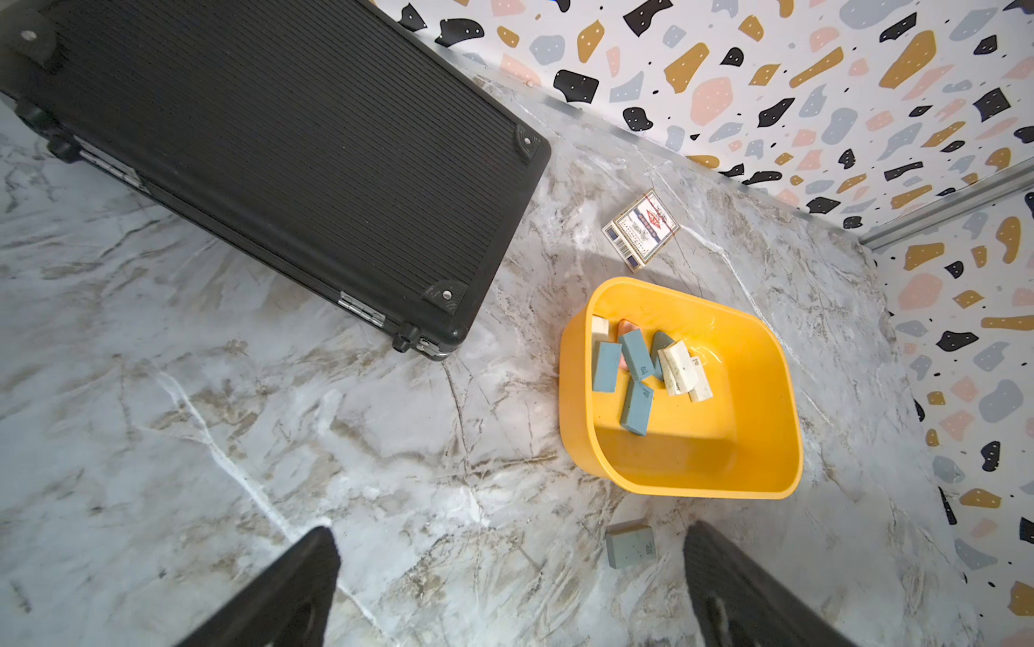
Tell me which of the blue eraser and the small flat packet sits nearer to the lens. the blue eraser
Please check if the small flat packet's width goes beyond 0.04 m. yes
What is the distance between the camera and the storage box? ~0.372 m
